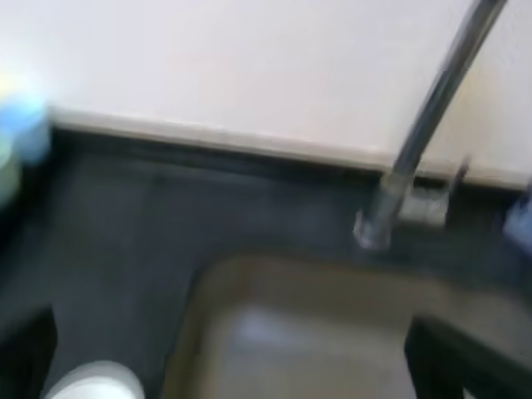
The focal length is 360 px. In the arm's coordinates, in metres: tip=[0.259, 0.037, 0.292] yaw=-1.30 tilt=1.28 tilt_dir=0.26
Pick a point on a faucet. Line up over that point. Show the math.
Faucet: pixel (423, 144)
Spot straight below the gripper: below the picture
Offset right in the picture ≈ 0.193 m
Offset up in the picture ≈ 0.260 m
Picture right, in the arm's axes = (cos(yaw), sin(yaw)) = (cos(-1.30), sin(-1.30)) = (0.267, -0.964)
Picture up, in the arm's axes = (-sin(yaw), cos(yaw)) = (0.964, 0.267)
Move = offset right × picture right + offset up × picture up = 0.193 × (0.267, -0.964) + 0.260 × (0.964, 0.267) = (0.302, -0.117) m
Target = tip + move = (0.259, 0.037) + (0.302, -0.117) = (0.561, -0.080) m
Distance to move = √(0.302² + (-0.117)²) = 0.324 m
Lined up already (within 0.02 m)? 0.324 ≥ 0.02, so no
